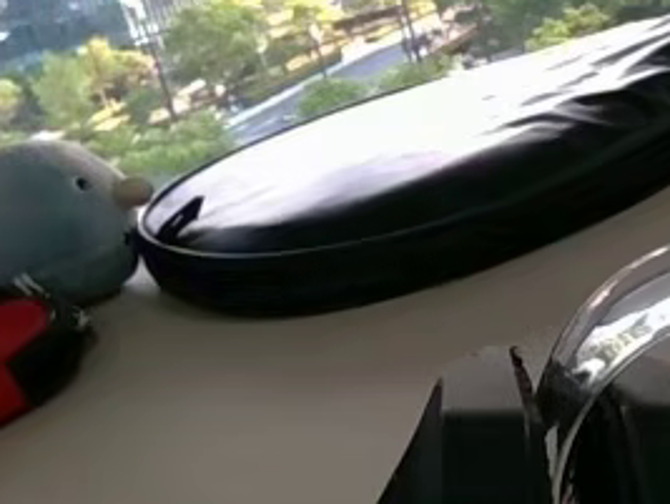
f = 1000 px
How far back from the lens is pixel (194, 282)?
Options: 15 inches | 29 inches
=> 15 inches
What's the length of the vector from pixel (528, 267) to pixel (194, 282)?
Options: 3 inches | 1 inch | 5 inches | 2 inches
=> 5 inches
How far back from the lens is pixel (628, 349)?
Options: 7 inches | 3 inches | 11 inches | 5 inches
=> 3 inches
